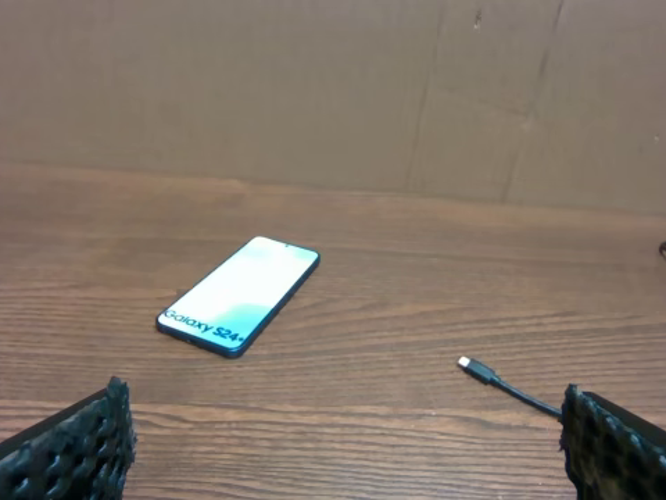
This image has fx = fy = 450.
What's the left-right separation from the fingertips to the phone?
1: 101 mm left 2: 101 mm right
-> 1
Estimate how much forward motion is left before the fingertips come level with the phone.
1: 315 mm 2: 225 mm
-> 2
